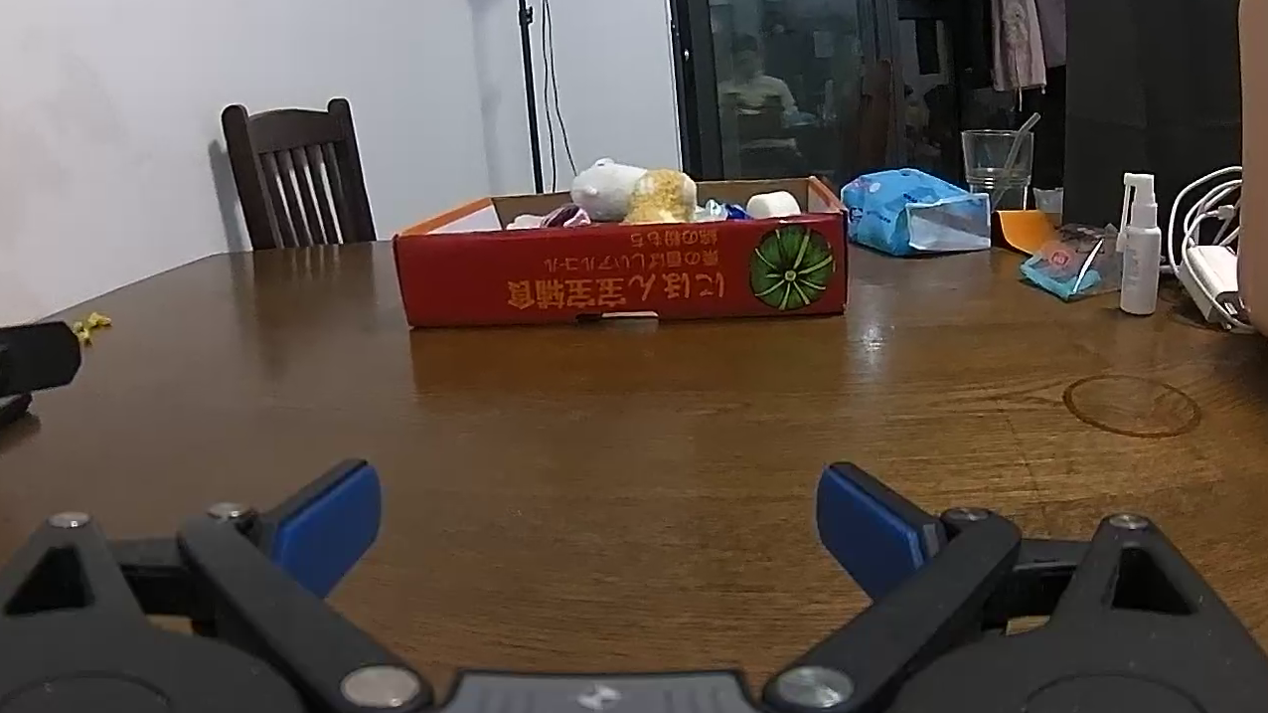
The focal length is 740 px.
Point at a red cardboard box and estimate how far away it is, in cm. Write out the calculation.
Position in the image: (463, 267)
Edges: (396, 260), (846, 245)
Span in pixels = sqrt((846 - 396)^2 + (260 - 245)^2) = 450 px
Real span: about 32.1 cm
Distance = focal length * real span / span in pixels = 740 * 32.1 / 450 = 52.8 cm
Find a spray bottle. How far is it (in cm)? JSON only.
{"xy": [1137, 227], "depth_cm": 40.8}
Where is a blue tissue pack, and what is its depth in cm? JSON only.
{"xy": [899, 213], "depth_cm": 63.5}
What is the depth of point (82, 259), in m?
0.816
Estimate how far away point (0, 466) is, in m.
0.333
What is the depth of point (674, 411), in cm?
36.6
